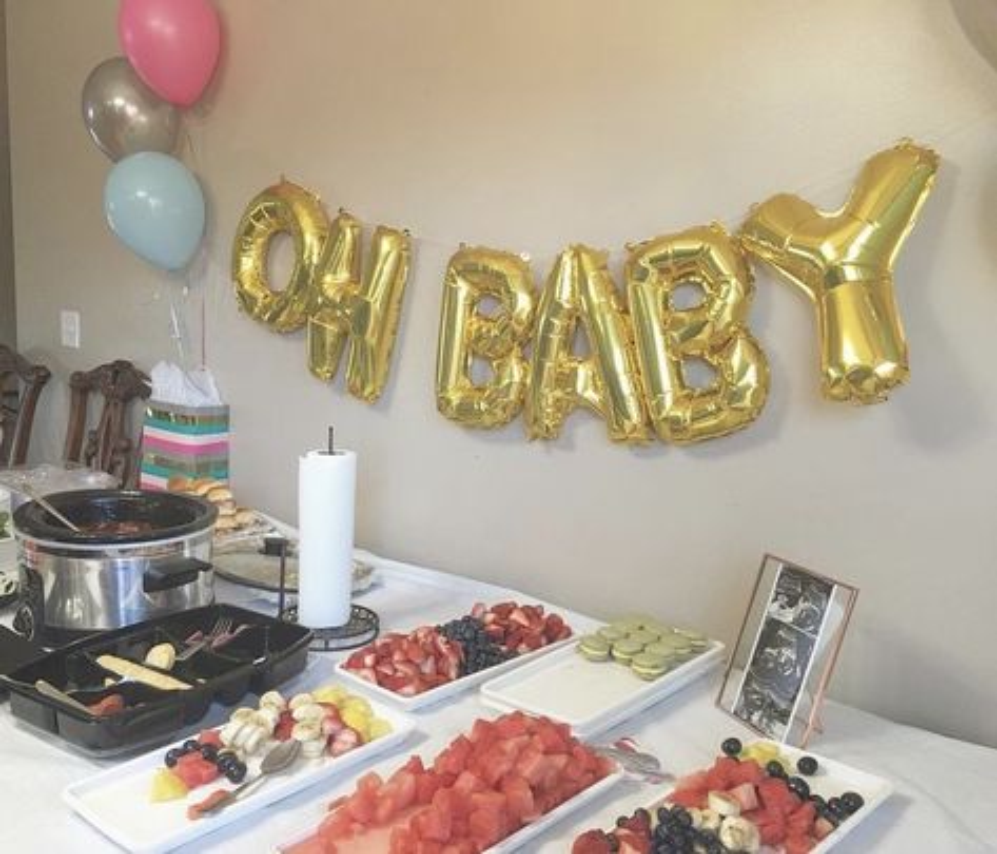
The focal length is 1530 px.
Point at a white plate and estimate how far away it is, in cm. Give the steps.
Location: (591, 688)
Endpoints: (481, 696), (721, 661)
Apparent size = √((721 - 481)² + (696 - 661)²) = 243 px
Actual size ≈ 32.7 cm
Depth = focal length · actual size / apparent size = 1530 · 32.7 / 243 = 205.9 cm
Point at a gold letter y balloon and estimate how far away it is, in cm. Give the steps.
Location: (852, 268)
Endpoints: (846, 399), (875, 154)
Apparent size = √((875 - 846)² + (399 - 154)²) = 247 px
Actual size ≈ 32.9 cm
Depth = focal length · actual size / apparent size = 1530 · 32.9 / 247 = 203.8 cm
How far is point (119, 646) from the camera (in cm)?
202.5
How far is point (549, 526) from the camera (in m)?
2.467
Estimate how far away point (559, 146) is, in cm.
236.5
